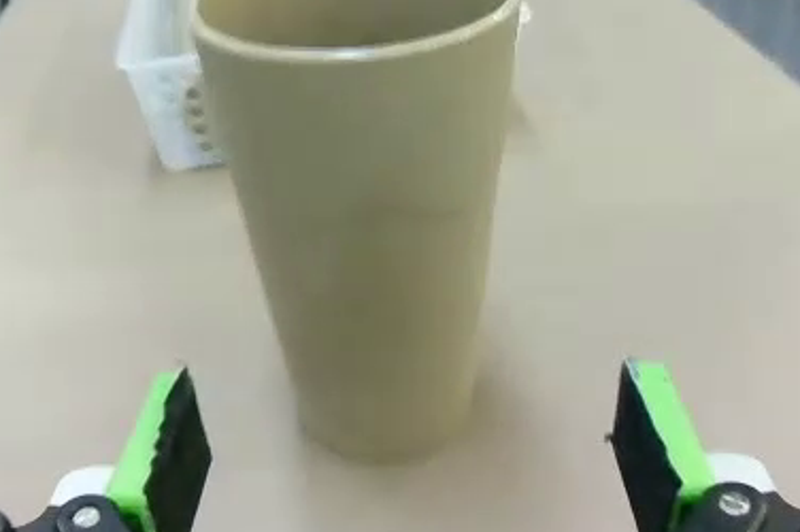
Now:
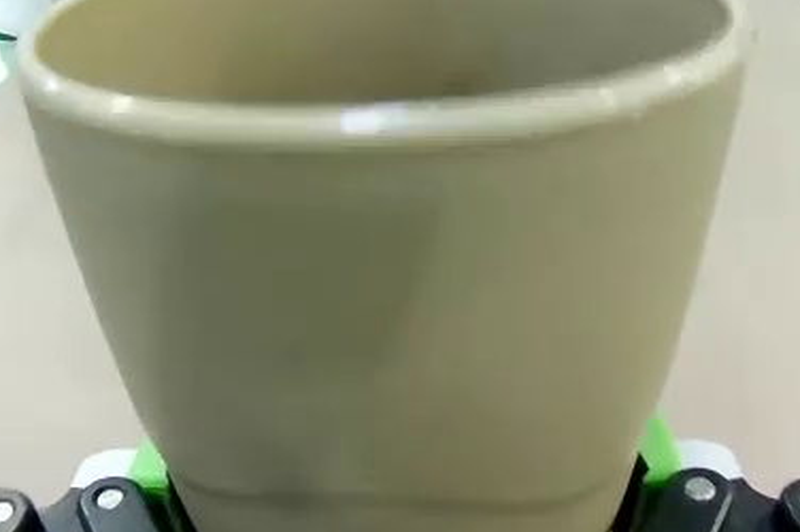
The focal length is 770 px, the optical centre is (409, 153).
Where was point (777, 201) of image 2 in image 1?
[602, 103]
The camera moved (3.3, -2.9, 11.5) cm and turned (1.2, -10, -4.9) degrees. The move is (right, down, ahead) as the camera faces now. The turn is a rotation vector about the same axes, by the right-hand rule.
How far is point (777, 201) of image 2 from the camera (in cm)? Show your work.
Match in image 1: (602, 103)
Lens distortion: too large to triangulate
Estimated depth ≈ 31.8 cm
